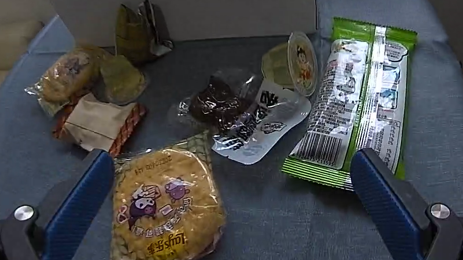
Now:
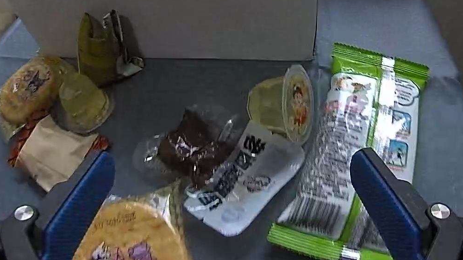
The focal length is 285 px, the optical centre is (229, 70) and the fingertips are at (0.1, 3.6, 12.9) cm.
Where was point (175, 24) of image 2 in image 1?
[198, 9]
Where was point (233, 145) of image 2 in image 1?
[251, 99]
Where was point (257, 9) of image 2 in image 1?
out of view
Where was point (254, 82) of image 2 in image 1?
[266, 50]
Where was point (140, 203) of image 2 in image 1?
[174, 149]
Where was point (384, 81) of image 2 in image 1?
[376, 43]
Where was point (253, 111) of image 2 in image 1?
[266, 71]
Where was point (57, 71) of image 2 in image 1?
[95, 57]
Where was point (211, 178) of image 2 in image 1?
[234, 125]
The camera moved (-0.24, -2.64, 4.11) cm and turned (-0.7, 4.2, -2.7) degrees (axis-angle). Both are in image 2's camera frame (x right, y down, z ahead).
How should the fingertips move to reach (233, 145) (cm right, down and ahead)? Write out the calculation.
Match in image 1: (251, 99)
Lens distortion: small
Without the rotation = (251, 99) rotated by (0.7, -4.2, 2.7) degrees = (229, 96)
Parallax in y = 96 - 145 = -49 px
Pixels from centre = 96 - 70 = 26 px
Depth = (focal length * move down - pixels from centre * move ahead) / parallax = (285 * (-2.64) - 26 * 4.11) / (-49) = (-752.4 - 106.86) / (-49) = -859.26 / (-49) = 17.5 cm
Right of the camera = (x - centre x) * depth / focal length = (233 - 229) * 17.5 / 285 = 0.2 cm
Down from the camera = (y - centre y) * depth / focal length = (145 - 70) * 17.5 / 285 = 4.6 cm
From the fingertips = (right, down, depth) - fingertips = (0.2, 4.6, 17.5) - (0.1, 3.6, 12.9) = (0.1, 1.0, 4.6) cm
Between the fingers? no
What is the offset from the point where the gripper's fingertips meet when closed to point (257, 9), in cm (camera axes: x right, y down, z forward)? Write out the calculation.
Match in image 1: out of view, so can't triangulate
Depth by eye: about 18.9 cm
Right of the camera = (x - centre x) * depth / focal length = (257 - 229) * 18.9 / 285 = 1.9 cm
Down from the camera = (y - centre y) * depth / focal length = (9 - 70) * 18.9 / 285 = -4.0 cm
From the fingertips = (right, down, depth) - fingertips = (1.9, -4.0, 18.9) - (0.1, 3.6, 12.9) = (1.8, -7.6, 6.0) cm
Between the fingers? no
